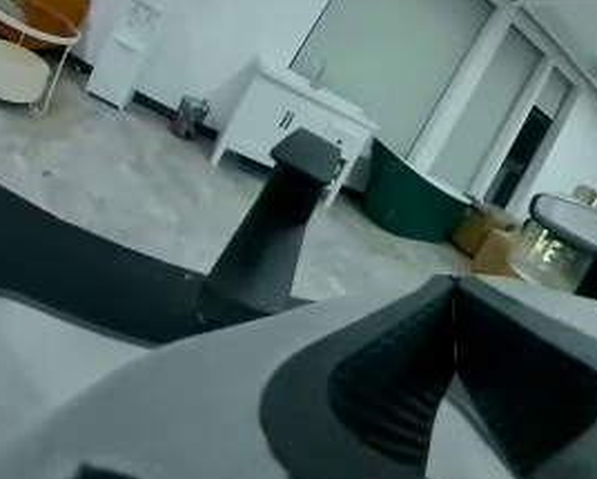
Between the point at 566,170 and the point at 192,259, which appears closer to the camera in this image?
the point at 192,259

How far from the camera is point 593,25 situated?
2041 millimetres

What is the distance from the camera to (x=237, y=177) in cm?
261.8

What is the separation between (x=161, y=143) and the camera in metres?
2.45

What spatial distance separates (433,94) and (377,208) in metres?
1.40

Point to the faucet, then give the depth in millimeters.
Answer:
[281,210], 263 millimeters

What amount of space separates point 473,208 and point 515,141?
4.584 feet

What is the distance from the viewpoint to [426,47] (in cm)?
282.7

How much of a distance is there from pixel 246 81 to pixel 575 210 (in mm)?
2947

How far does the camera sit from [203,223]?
1.94m

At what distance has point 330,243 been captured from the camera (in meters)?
2.41

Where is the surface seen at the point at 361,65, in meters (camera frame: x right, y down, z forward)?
(0.502, -1.592, 2.863)

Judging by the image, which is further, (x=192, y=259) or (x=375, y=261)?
(x=375, y=261)

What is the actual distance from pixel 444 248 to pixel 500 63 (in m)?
2.26

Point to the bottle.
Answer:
(560, 248)

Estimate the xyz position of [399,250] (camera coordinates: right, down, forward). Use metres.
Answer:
(0.804, 0.116, 2.783)

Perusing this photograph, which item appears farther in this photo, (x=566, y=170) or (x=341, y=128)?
(x=566, y=170)

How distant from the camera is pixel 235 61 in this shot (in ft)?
8.77

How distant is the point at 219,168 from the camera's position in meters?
2.61
